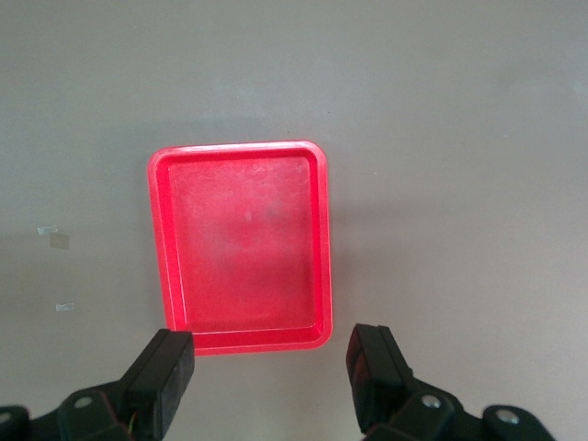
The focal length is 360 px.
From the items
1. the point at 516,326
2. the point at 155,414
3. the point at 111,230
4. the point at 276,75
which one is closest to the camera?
the point at 155,414

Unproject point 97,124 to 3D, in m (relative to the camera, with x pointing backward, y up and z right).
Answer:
(-0.534, 0.148, -0.301)

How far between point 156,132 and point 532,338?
71.9cm

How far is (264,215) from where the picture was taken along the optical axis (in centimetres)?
56.6

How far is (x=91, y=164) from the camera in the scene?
54.5cm

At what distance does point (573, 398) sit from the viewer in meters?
0.644

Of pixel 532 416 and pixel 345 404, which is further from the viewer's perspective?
pixel 345 404

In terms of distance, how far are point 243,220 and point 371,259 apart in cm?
21.7

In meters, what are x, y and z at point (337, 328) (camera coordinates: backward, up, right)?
(-0.607, -0.182, 0.071)

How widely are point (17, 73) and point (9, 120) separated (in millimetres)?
70

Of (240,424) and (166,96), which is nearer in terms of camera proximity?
(166,96)

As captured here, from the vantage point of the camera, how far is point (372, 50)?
524 millimetres

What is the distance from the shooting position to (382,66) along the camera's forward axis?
529 mm

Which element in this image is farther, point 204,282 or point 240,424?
point 240,424

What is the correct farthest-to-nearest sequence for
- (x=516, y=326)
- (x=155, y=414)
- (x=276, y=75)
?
(x=516, y=326)
(x=276, y=75)
(x=155, y=414)

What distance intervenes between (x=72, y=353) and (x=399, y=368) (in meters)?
0.622

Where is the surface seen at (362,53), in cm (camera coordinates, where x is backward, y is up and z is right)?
(-52.5, 25.0, 9.8)

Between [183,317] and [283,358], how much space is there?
0.606ft

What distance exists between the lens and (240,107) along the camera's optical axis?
53.5cm

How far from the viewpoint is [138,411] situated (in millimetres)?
161

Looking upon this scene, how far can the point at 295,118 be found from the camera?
540mm

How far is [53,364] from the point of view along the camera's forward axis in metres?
0.606

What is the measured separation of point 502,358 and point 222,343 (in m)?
0.490
